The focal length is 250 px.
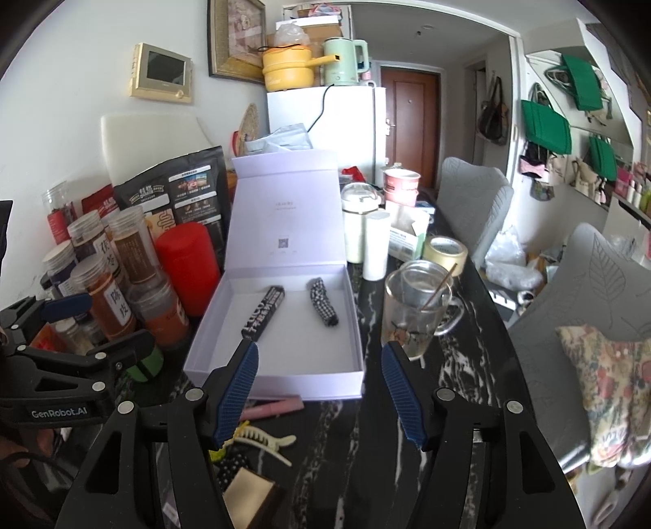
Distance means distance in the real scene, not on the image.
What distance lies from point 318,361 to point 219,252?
0.301 metres

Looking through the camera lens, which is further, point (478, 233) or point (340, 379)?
point (478, 233)

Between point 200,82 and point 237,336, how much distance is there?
2.505ft

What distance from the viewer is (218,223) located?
0.456 meters

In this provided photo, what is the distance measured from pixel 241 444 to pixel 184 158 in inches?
18.71

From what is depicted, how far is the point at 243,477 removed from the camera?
17.1 centimetres

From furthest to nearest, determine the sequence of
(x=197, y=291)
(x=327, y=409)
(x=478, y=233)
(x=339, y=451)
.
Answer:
(x=478, y=233) → (x=197, y=291) → (x=327, y=409) → (x=339, y=451)

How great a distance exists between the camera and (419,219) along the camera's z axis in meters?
0.486

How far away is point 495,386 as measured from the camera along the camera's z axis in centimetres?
26.7

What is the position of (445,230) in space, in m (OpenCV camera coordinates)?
(0.378, -0.142, 0.679)

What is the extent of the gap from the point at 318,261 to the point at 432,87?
12.508 feet

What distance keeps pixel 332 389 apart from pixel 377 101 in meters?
1.033

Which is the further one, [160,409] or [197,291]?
[197,291]

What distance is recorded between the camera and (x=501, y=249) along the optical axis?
156.2 cm

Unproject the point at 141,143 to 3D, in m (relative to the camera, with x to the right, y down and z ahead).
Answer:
(-0.402, -0.304, 0.399)

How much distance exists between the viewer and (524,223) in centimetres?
152.0

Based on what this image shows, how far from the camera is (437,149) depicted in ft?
10.200

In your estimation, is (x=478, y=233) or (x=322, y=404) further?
(x=478, y=233)

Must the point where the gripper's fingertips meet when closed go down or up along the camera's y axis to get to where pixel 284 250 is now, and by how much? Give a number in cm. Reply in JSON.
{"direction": "up", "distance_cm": 8.6}

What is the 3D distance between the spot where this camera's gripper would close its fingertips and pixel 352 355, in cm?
22.5

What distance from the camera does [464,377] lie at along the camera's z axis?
290 mm

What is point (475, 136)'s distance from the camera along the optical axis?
213.5 cm

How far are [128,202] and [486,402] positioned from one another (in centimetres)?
67.3

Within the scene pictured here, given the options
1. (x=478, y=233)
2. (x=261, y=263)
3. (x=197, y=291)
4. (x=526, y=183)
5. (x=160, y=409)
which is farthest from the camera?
(x=526, y=183)

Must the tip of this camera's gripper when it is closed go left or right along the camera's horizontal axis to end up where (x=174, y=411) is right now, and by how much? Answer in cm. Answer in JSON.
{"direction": "left", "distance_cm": 4.8}

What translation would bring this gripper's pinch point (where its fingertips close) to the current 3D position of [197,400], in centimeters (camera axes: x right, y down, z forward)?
(-4.3, 0.5, -5.9)

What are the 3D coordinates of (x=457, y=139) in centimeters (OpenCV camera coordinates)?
(175.5, -176.5, 249.3)
